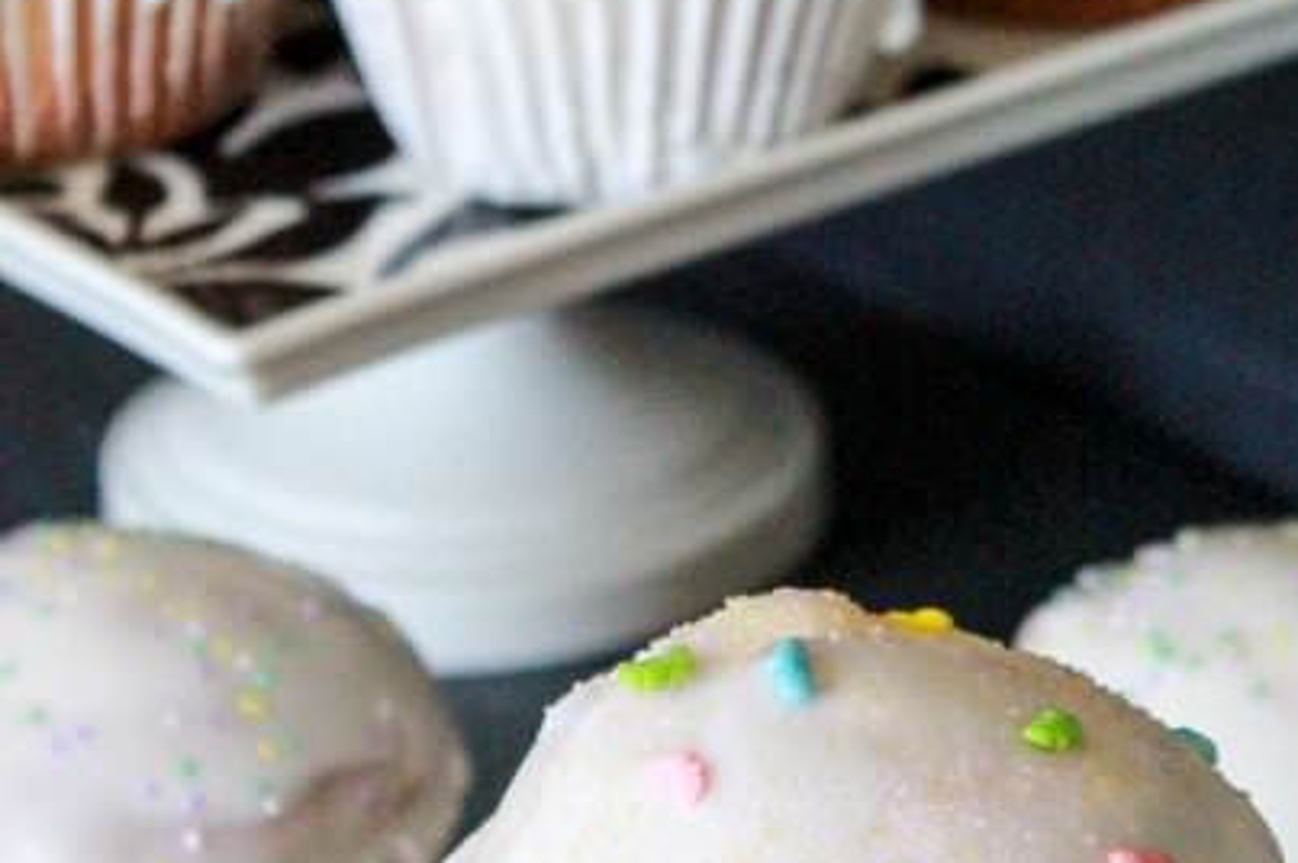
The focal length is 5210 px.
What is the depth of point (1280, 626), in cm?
56.1
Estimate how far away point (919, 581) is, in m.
0.696
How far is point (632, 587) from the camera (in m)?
0.669
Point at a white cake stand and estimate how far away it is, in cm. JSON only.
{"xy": [507, 481], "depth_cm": 66.7}
